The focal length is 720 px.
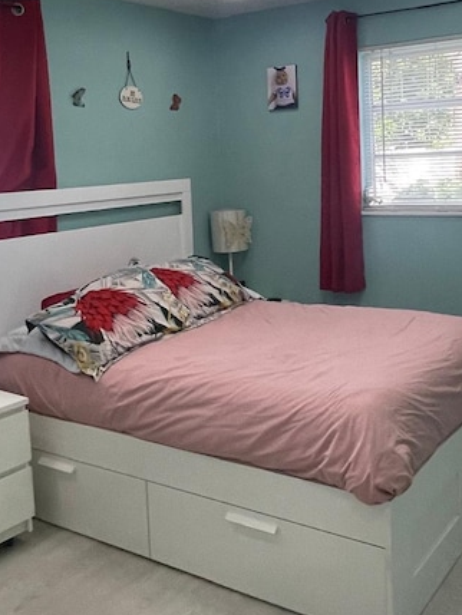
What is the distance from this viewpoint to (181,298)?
141 inches

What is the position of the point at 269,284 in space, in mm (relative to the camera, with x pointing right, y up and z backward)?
(253, 161, -4771)

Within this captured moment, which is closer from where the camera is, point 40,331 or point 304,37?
point 40,331

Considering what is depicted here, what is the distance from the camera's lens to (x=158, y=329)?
331 cm

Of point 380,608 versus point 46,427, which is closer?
point 380,608

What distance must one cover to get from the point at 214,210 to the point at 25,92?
1721mm

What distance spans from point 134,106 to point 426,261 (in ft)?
6.27

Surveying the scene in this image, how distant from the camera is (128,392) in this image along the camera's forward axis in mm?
2847

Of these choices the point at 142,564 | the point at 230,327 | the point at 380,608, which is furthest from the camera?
the point at 230,327

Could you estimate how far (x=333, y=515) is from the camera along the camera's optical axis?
7.75 ft

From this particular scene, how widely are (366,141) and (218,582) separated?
8.49 feet

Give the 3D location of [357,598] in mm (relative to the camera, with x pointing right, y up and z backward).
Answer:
(397, -890, -2361)

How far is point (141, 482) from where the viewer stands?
9.38 feet

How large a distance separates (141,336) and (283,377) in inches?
32.3

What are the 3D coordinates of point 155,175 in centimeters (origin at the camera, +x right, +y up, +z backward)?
(-46, 81, -434)

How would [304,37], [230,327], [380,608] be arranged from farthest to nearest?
[304,37]
[230,327]
[380,608]

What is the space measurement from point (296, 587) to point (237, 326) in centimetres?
132

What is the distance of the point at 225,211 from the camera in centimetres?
457

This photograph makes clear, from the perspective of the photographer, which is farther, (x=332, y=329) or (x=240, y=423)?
(x=332, y=329)

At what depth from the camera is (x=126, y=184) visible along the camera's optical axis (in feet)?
13.4

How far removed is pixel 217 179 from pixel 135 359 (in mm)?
2108

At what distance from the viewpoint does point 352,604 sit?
2.38 metres

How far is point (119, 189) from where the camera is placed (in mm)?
3980
